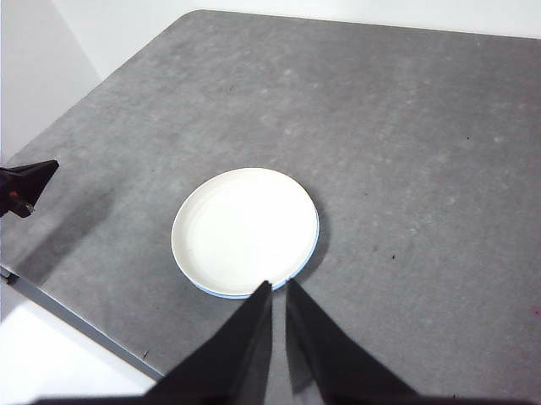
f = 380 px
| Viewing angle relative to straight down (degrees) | 40 |
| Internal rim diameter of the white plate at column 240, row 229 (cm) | 19.6 |
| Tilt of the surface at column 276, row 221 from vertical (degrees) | 86 |
